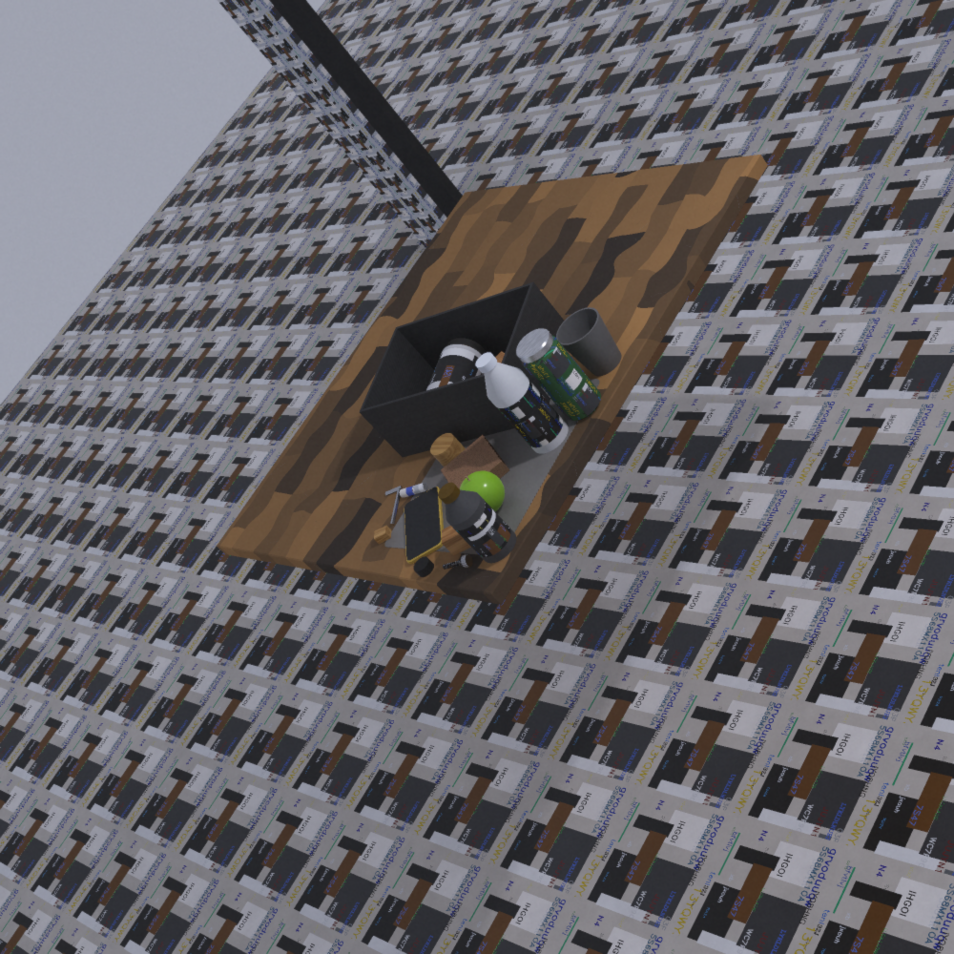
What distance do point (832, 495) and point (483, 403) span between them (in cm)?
109.1

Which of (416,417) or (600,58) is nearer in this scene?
(416,417)

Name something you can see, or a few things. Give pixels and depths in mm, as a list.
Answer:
- bottle (522, 404): 2294 mm
- phone (423, 525): 2413 mm

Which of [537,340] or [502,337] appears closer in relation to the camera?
[537,340]

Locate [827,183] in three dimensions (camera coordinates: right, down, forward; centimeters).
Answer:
(91.0, -76.1, 395.9)

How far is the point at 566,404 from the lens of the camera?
91.74 inches

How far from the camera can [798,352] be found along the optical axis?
11.756 feet

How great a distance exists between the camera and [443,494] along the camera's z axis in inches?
86.45

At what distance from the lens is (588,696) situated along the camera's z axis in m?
3.257

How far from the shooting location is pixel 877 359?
3.405 meters

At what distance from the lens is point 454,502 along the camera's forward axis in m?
2.195

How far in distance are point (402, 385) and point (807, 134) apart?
6.604 ft

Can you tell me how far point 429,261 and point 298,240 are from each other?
288.0cm

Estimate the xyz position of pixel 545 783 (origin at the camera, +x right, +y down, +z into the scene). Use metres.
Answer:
(0.142, 0.637, 3.167)

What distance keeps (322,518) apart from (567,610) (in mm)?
1004

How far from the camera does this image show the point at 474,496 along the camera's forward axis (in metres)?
2.208

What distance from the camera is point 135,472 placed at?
532.1 centimetres

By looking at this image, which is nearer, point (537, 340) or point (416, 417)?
point (537, 340)
